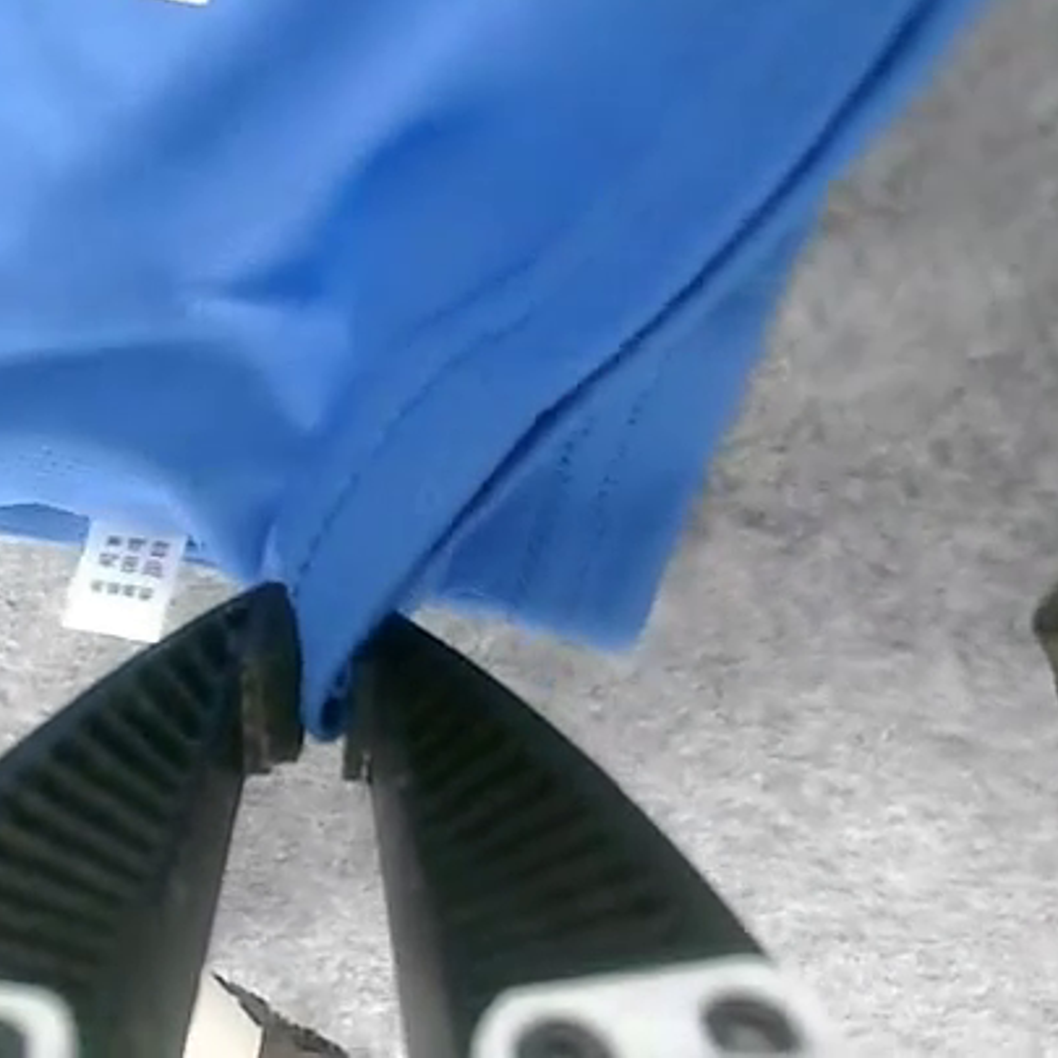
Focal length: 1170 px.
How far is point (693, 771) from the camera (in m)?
0.211
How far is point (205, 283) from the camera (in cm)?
14.8
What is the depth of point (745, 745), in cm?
20.5
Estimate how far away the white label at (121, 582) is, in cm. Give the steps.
True size ≈ 1.6 cm
Edges: (77, 571), (174, 595)
Size in the image = √((174 - 77)² + (595 - 571)²) = 100 px
Distance from the camera = focal length · true size / size in the image = 1170 · 1.6 / 100 = 18.7 cm
